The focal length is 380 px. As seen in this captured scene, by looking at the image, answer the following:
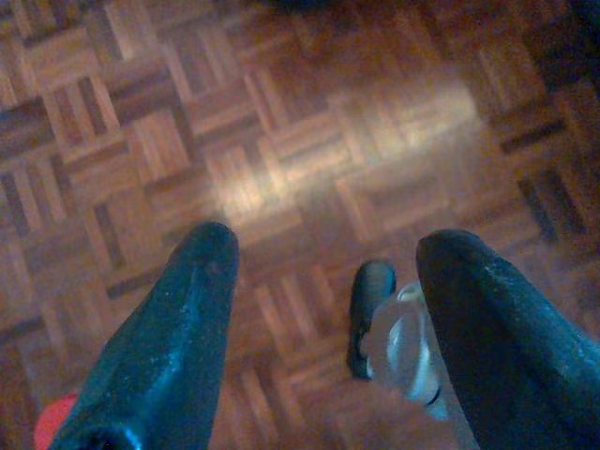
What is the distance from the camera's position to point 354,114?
2.269 feet

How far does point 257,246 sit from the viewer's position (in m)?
0.69

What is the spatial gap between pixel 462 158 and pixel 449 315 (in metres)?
0.65

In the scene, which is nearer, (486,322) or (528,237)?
(486,322)

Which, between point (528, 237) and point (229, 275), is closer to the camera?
point (229, 275)

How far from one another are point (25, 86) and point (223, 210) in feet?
1.58

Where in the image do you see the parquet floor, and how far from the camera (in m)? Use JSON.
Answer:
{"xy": [281, 159], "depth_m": 0.696}

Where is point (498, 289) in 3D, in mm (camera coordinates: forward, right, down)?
(69, 37, 12)

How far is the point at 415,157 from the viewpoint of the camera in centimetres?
67.6

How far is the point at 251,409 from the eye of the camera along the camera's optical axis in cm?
66.3

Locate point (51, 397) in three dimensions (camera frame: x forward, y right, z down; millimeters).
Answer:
(693, -454, 321)

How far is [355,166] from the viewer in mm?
683

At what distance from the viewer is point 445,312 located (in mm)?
89

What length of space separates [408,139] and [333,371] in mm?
433

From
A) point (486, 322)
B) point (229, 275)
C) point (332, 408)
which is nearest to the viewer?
point (486, 322)

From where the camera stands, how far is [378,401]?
645 mm

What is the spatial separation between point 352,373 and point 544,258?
1.275ft

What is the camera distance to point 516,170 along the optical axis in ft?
2.18
